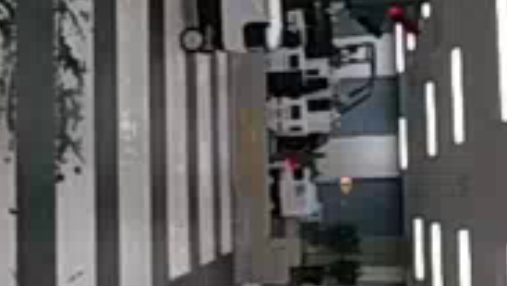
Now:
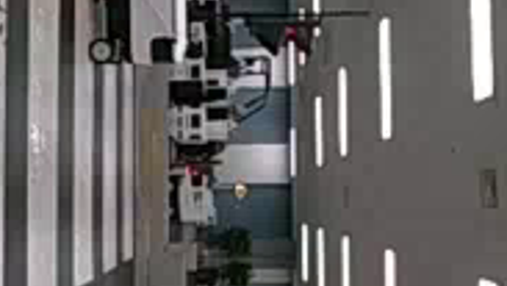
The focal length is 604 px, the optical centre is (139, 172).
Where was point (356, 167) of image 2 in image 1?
[473, 155]
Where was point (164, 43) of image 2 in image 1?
[257, 27]
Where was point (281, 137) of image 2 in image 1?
[389, 128]
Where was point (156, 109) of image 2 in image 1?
[253, 100]
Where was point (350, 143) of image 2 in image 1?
[466, 128]
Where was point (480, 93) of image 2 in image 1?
out of view
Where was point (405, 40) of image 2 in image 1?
out of view
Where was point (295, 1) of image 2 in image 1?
out of view
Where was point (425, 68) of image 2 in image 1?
out of view
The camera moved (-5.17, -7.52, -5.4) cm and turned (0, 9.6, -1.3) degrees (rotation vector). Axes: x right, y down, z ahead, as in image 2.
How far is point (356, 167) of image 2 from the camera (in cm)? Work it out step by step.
Same point in image 1: (473, 155)
Lens distortion: small
Without the rotation = (473, 155) rotated by (0, -9.6, 1.3) degrees = (351, 162)
Disparity in x = 351 - 356 = -5 px, too small to triangulate
Depth ~ 766.8 cm
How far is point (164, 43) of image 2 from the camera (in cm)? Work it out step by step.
Same point in image 1: (257, 27)
Lens distortion: small
Without the rotation = (257, 27) rotated by (0, -9.6, 1.3) degrees = (158, 31)
Disparity in y = 31 - 43 = -12 px
Pixels from centre = 31 - 172 = -141 px
Depth = (focal length * move down - pixels from centre * move ahead) / disparity = (604 * (-7.52) - (-141) * (-5.4)) / (-12) = (-4542.08 - 761.4) / (-12) = -5303.48 / (-12) = 442.0 cm
